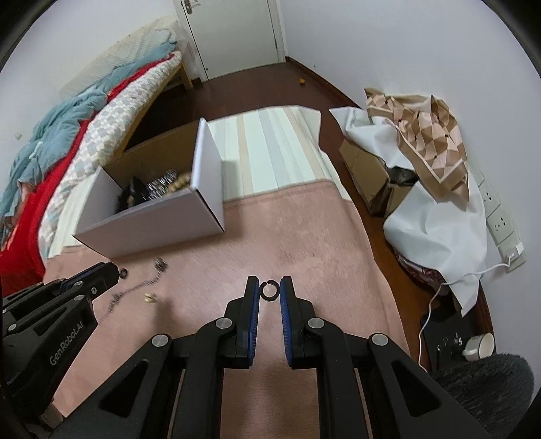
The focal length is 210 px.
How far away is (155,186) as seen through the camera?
0.879ft

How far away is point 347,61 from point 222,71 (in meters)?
1.521

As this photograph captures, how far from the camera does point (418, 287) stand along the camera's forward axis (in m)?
0.533

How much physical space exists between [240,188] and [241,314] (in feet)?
0.605

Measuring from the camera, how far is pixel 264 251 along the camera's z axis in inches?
7.86

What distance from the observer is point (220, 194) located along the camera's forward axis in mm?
235

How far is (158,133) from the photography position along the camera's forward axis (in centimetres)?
128.3

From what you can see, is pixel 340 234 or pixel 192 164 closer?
pixel 340 234

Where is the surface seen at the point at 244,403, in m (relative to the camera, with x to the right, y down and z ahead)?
(-0.021, 0.147, 0.130)

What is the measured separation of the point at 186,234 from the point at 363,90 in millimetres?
1118

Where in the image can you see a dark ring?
[269,289]

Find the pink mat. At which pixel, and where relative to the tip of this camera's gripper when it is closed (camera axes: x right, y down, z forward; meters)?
(304, 243), offset (0.033, -0.023, 0.068)

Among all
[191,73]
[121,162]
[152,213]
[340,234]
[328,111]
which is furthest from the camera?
[191,73]

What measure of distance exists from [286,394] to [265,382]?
0.84 inches

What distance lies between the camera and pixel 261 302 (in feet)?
0.578

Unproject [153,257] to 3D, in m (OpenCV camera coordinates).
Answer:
(-0.135, 0.033, 0.216)

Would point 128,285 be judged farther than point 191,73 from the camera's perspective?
No

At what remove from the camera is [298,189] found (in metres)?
0.231

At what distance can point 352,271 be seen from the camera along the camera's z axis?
17.6cm
